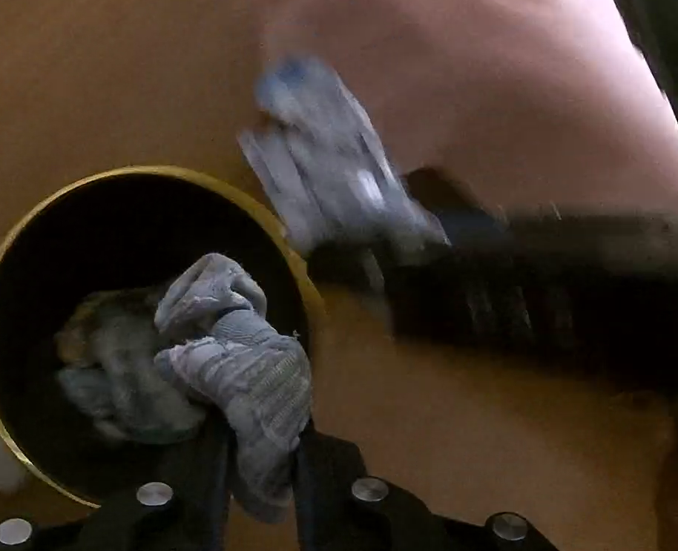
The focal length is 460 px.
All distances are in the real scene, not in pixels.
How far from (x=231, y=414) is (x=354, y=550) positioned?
4.0cm

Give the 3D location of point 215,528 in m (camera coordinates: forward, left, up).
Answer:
(0.065, 0.019, -0.042)

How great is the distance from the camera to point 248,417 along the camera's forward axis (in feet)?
0.292

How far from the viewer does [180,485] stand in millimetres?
72

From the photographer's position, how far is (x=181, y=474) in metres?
0.076

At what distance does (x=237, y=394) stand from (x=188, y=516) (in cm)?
3.0

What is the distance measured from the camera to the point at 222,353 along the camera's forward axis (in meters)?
0.098

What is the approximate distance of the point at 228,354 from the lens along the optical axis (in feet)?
0.322

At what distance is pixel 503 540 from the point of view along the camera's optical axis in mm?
59

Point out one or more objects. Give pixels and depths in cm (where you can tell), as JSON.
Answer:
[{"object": "pink bed cover", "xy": [439, 5]}, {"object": "brown wooden floor", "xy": [76, 57]}, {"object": "crumpled grey tissue wad", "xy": [246, 361], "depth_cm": 9.6}]

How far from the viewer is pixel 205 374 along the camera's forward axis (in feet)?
0.310

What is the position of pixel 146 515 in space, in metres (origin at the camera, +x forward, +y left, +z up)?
(0.060, 0.029, -0.038)

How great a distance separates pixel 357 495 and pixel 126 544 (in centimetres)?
3.8

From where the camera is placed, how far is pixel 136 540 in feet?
0.181
